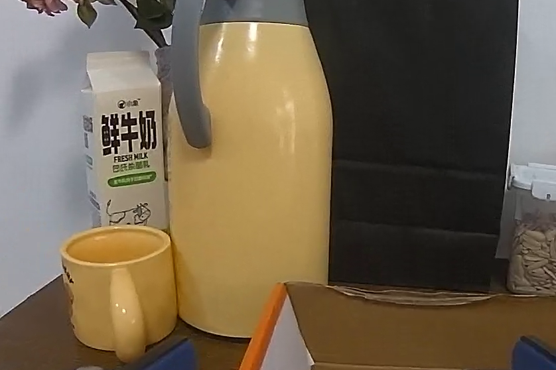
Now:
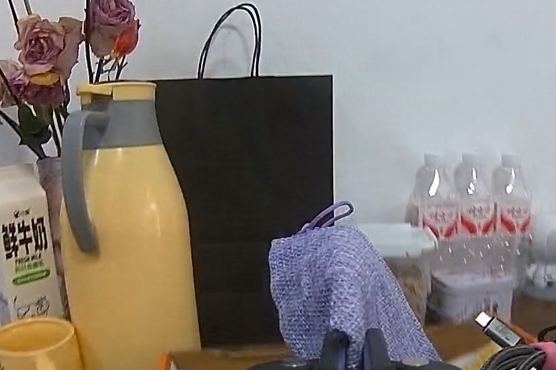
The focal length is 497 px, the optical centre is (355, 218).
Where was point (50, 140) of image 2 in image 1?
[172, 24]
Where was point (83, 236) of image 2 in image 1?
[192, 126]
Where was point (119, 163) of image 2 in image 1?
[249, 41]
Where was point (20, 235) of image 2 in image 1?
[124, 128]
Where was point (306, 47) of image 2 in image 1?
out of view
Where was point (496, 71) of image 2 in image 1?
out of view
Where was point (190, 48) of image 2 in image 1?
out of view
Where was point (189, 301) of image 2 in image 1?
[320, 223]
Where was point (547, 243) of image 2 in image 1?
out of view
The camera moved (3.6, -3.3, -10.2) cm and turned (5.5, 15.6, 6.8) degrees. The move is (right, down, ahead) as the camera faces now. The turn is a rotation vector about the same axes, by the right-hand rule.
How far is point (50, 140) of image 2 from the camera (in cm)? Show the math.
In image 1: (172, 24)
Lens distortion: too large to triangulate
Estimated depth ≈ 52.2 cm
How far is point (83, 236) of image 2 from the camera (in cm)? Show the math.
In image 1: (192, 126)
Lens distortion: too large to triangulate
Estimated depth ≈ 38.6 cm
